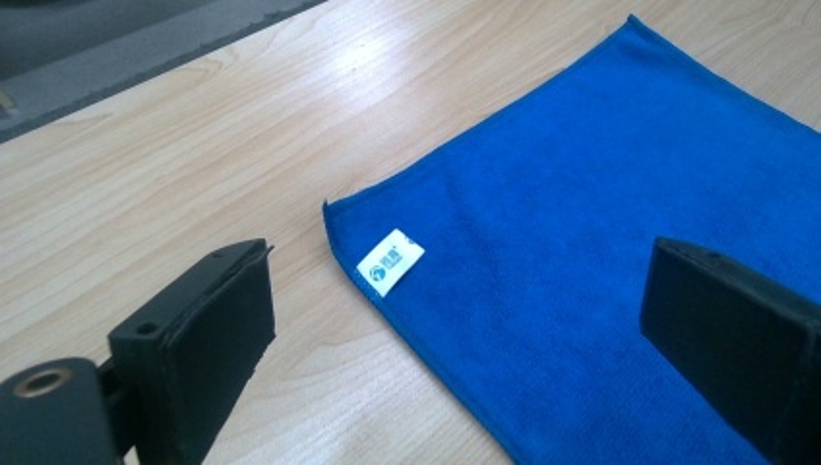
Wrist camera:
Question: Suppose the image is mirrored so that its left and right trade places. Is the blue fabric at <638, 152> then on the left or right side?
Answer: Left

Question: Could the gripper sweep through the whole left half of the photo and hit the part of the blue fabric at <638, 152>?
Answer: No

